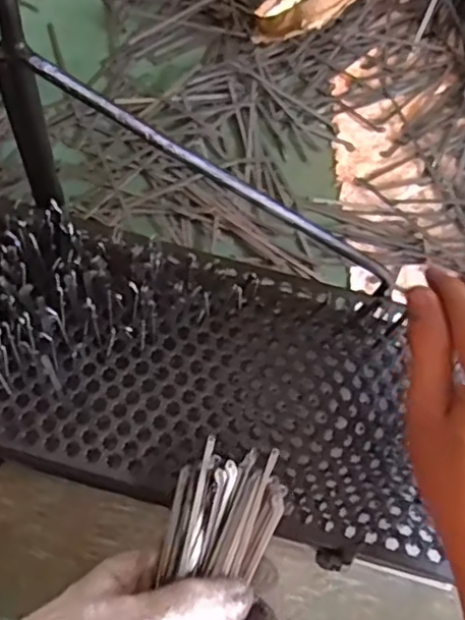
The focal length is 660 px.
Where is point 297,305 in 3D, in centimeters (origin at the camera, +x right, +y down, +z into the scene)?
(3.9, -0.3, 40.6)

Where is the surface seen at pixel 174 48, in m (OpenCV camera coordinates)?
(-0.051, -0.230, 0.557)

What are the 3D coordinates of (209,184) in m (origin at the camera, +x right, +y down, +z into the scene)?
(-0.019, -0.099, 0.513)

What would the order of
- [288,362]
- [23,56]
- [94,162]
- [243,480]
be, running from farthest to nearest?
[94,162], [288,362], [243,480], [23,56]

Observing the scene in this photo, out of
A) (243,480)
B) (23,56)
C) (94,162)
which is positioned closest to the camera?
(23,56)

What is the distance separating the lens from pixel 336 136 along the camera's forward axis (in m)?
0.544

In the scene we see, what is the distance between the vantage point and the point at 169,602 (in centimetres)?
31.1

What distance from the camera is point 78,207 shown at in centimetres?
49.5

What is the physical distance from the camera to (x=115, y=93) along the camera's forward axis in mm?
534

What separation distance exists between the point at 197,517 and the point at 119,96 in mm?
350

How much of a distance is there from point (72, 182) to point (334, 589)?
33.7 cm

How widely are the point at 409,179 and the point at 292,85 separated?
12.7cm

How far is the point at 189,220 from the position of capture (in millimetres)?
503

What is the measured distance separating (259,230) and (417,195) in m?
0.133

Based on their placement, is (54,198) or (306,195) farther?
(306,195)

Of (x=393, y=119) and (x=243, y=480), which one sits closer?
(x=243, y=480)

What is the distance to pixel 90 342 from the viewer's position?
1.242ft

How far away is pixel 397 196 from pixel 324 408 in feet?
0.706

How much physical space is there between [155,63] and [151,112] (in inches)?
2.32

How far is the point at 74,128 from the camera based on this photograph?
20.52 inches

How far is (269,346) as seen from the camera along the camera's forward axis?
40.1 centimetres

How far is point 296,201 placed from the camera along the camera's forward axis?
0.520 m

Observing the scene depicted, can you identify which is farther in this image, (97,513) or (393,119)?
(393,119)
